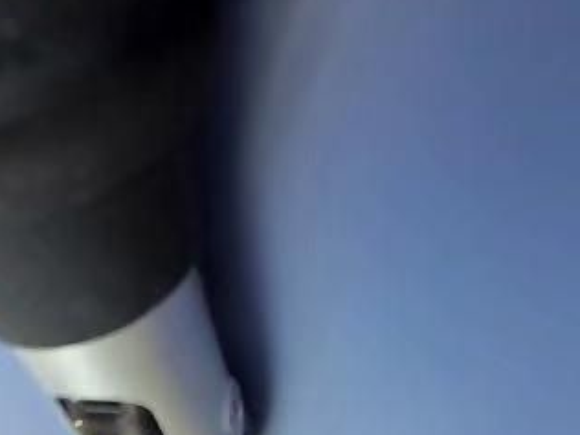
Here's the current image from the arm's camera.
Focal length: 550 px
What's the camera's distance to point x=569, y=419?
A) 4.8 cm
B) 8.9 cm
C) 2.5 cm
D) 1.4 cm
B)
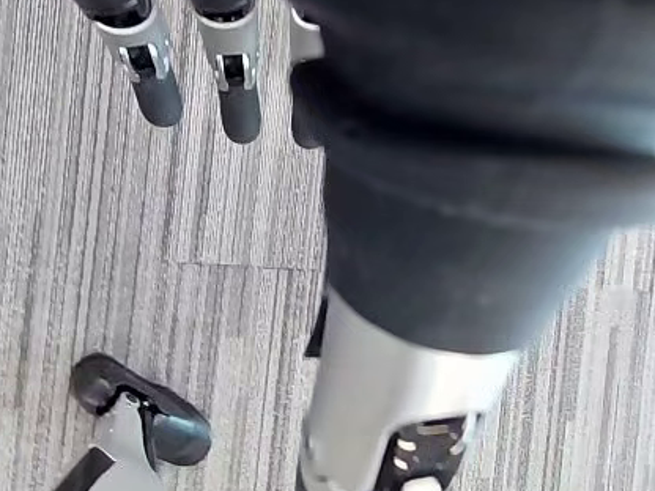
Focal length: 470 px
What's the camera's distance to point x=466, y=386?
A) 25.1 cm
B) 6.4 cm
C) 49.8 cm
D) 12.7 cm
B)
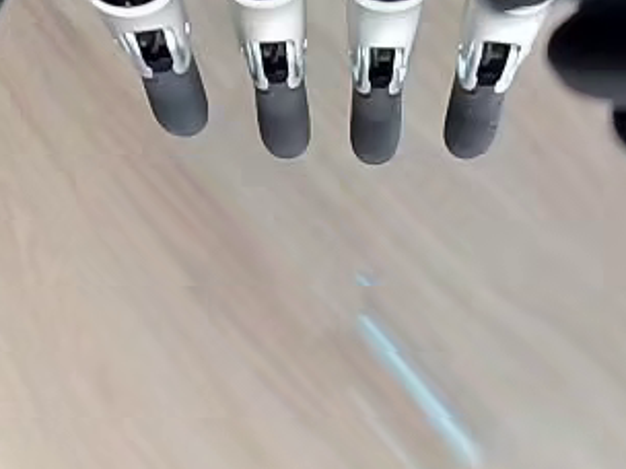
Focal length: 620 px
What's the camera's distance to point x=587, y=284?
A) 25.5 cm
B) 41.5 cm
B)
